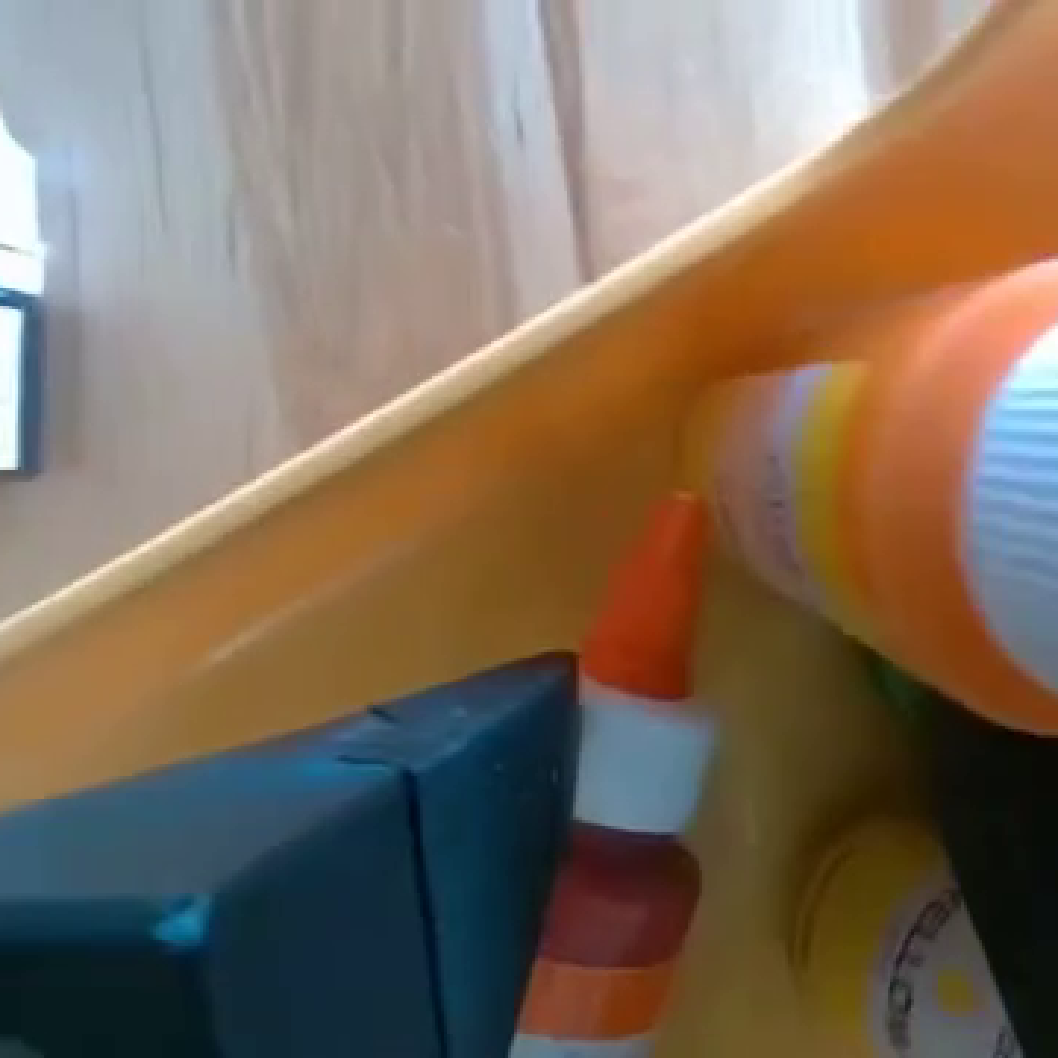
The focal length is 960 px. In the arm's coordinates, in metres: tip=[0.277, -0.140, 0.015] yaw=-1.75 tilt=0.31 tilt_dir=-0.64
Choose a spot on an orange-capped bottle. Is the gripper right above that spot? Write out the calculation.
Orange-capped bottle: pixel (633, 739)
Where the gripper would land: (742, 663)
Error right in the image ≈ -0.016 m
Error up in the image ≈ -0.003 m
Image right, in the arm's axes = (cos(yaw), sin(yaw)) = (cos(-1.75), sin(-1.75)) = (-0.178, -0.984)
Image up, in the arm's axes = (-sin(yaw), cos(yaw)) = (0.984, -0.178)
Move = error right × image right + error up × image up = -0.016 × (-0.178, -0.984) + (-0.003) × (0.984, -0.178) = (0.000, 0.016) m
Goal = tip + move = (0.277, -0.140) + (0.000, 0.016) = (0.277, -0.124) m
Distance to move = √(0.000² + 0.016²) = 0.016 m
Lined up (within 0.02 m)? 0.016 < 0.02, so yes
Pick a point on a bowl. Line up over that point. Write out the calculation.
Bowl: pixel (307, 592)
Where the gripper would land: (742, 663)
Error right in the image ≈ -0.055 m
Error up in the image ≈ 0.009 m
Image right, in the arm's axes = (cos(yaw), sin(yaw)) = (cos(-1.75), sin(-1.75)) = (-0.178, -0.984)
Image up, in the arm's axes = (-sin(yaw), cos(yaw)) = (0.984, -0.178)
Move = error right × image right + error up × image up = -0.055 × (-0.178, -0.984) + 0.009 × (0.984, -0.178) = (0.019, 0.053) m
Goal = tip + move = (0.277, -0.140) + (0.019, 0.053) = (0.296, -0.087) m
Distance to move = √(0.019² + 0.053²) = 0.056 m
Lined up before moving (within 0.02 m)? 0.056 ≥ 0.02, so no
